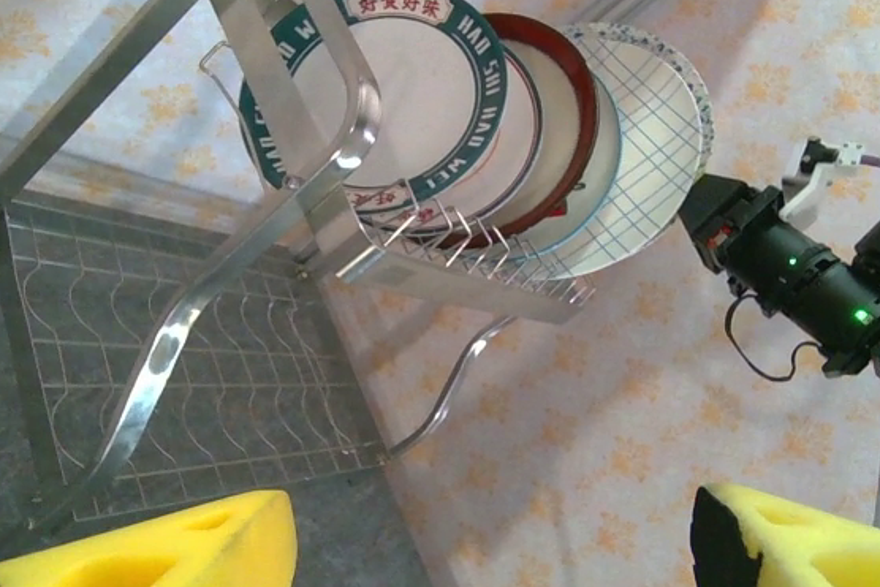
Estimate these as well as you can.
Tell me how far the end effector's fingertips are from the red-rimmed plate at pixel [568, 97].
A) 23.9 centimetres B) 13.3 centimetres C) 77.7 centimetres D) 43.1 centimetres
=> D) 43.1 centimetres
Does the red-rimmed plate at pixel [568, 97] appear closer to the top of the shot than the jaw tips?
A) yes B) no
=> A) yes
